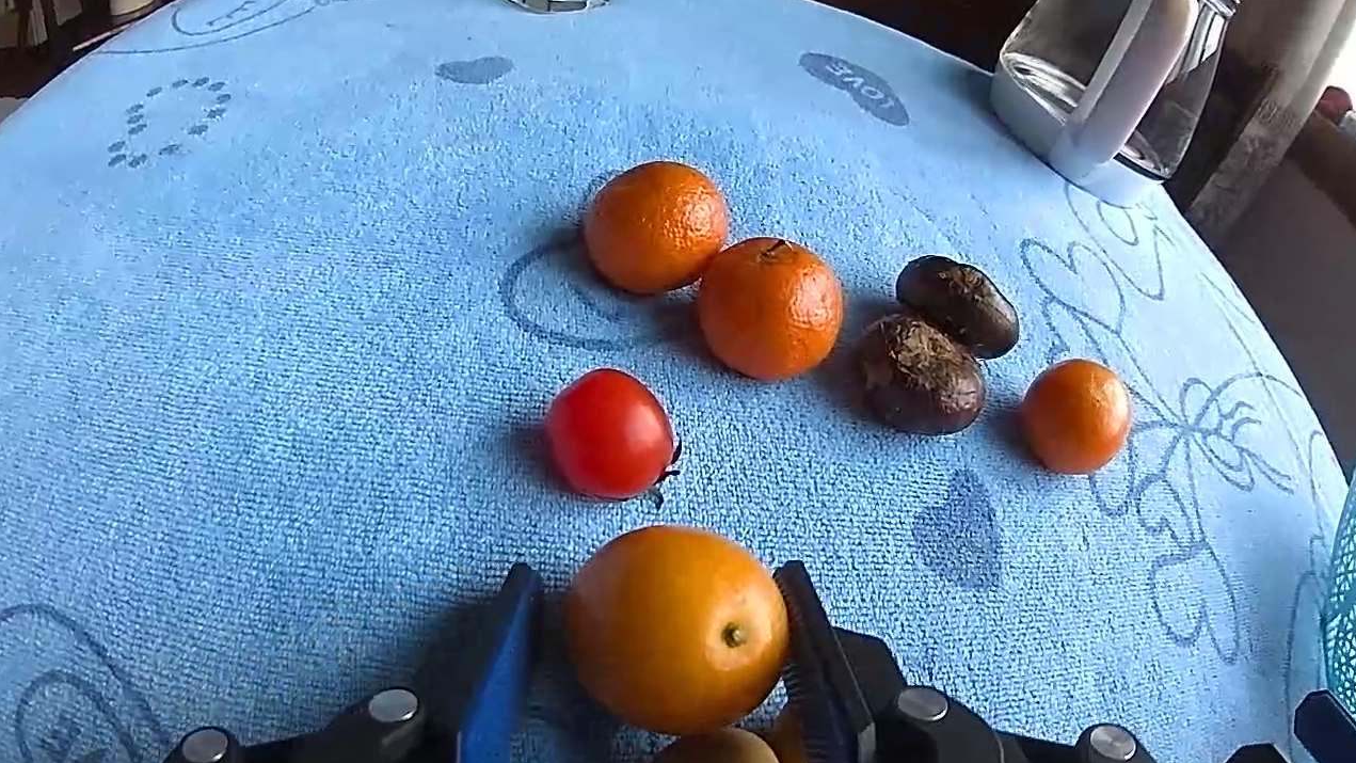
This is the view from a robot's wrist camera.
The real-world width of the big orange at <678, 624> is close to 3.6 centimetres.
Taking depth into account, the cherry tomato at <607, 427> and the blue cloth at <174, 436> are 10.3 centimetres apart.
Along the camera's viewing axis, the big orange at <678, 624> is 9.4 centimetres out.
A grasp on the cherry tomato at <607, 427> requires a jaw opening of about 2.5 centimetres.
